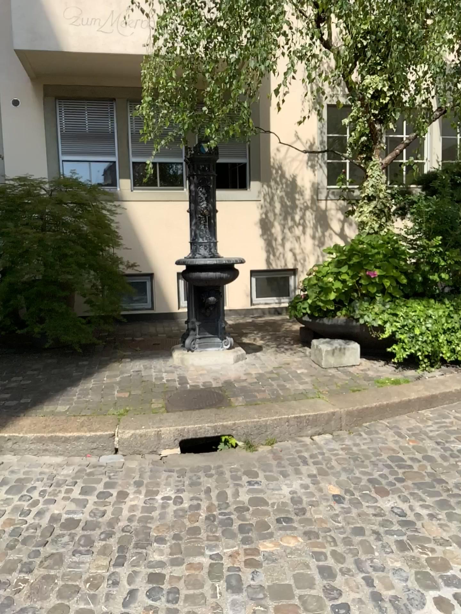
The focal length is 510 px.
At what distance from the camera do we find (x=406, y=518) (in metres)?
2.46

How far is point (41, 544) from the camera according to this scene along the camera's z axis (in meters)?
2.29

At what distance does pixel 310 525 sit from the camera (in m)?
2.42

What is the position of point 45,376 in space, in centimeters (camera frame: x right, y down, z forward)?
(-167, 64, 461)

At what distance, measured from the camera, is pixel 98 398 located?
416 cm

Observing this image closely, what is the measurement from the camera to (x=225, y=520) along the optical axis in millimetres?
2488

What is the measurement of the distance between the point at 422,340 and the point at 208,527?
291 cm

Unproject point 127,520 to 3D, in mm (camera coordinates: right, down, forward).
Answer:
(-506, 1047, 2496)

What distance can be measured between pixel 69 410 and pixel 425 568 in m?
2.75

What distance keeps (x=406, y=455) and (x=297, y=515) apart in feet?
3.34

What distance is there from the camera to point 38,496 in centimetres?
274

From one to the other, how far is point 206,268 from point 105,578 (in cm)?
294

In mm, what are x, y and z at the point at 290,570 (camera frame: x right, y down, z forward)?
(239, 1078, 2082)

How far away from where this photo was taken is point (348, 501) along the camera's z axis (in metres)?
2.64

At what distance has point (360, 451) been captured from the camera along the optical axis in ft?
10.9

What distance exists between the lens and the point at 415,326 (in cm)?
461
